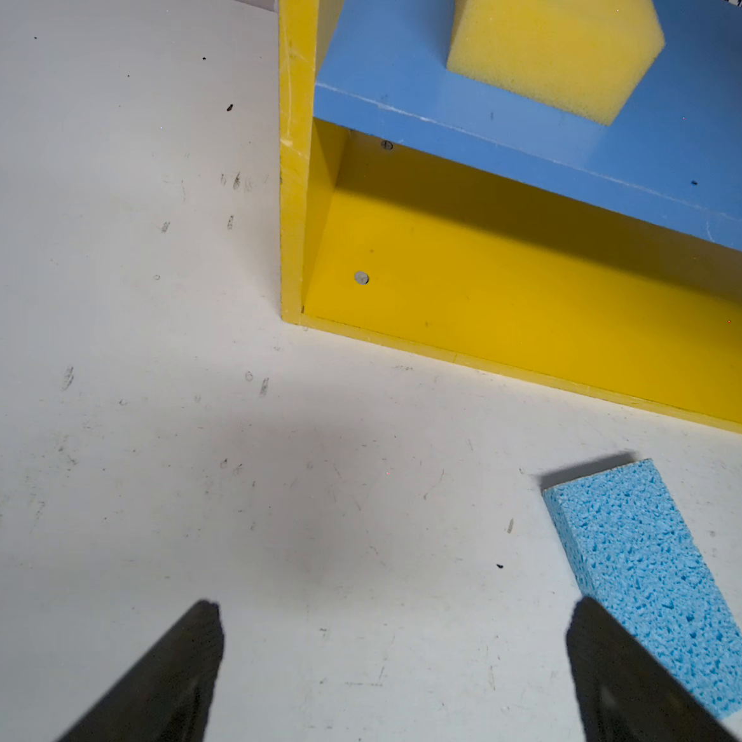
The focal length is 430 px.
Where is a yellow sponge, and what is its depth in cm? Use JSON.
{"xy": [570, 54], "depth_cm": 15.6}
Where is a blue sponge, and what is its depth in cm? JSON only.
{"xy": [630, 547], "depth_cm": 23.7}
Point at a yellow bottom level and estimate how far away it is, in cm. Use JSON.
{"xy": [528, 284], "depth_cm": 31.1}
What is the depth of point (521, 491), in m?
0.253
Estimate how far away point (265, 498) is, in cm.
22.1
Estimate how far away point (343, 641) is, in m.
0.202
